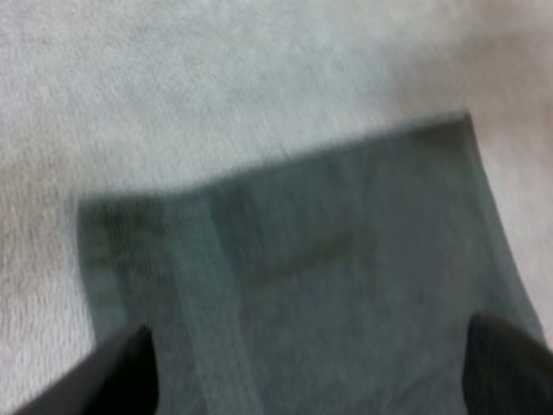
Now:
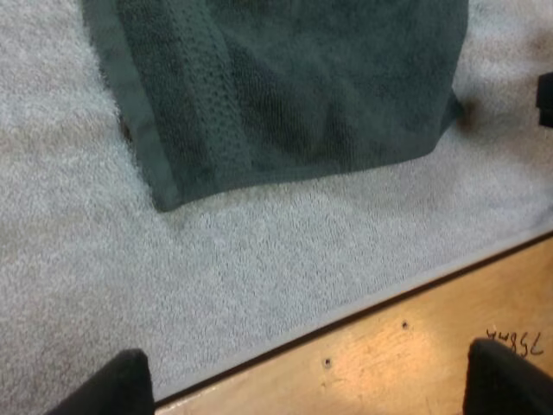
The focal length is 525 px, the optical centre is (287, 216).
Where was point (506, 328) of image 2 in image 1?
out of view
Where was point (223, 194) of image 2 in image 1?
out of view
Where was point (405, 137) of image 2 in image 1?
out of view
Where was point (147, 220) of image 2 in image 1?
out of view
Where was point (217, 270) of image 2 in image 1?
out of view
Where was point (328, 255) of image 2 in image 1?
out of view
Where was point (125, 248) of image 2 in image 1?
out of view
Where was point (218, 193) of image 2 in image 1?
out of view
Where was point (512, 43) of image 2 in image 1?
out of view
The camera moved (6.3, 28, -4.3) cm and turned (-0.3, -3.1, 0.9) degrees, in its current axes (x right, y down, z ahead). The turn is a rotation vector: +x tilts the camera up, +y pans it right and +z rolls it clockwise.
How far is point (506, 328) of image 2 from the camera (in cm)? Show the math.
In image 1: out of view, so can't triangulate
Estimated depth ≈ 41.1 cm
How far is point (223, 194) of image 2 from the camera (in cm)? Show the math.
In image 1: out of view, so can't triangulate
Estimated depth ≈ 31.5 cm
